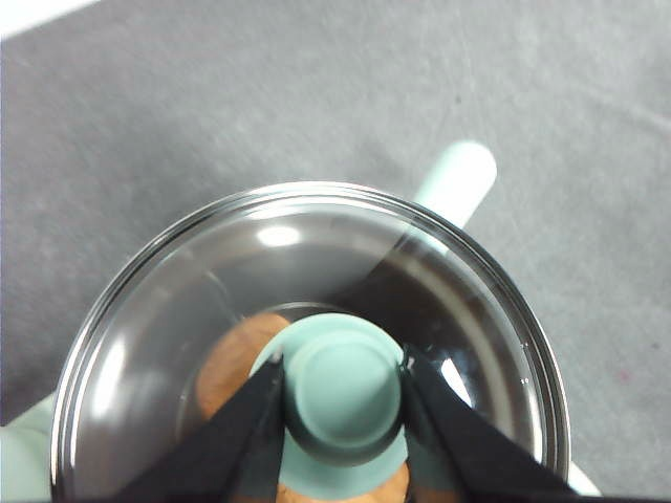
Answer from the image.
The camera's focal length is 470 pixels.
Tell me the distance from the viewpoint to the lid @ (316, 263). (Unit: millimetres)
179mm.
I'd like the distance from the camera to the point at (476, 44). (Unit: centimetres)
45.9cm.
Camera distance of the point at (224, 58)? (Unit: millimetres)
420mm.
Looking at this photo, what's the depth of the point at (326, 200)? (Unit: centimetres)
17.5cm.
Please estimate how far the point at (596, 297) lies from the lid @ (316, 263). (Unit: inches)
10.5in.
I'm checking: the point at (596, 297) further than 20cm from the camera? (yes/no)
Yes.
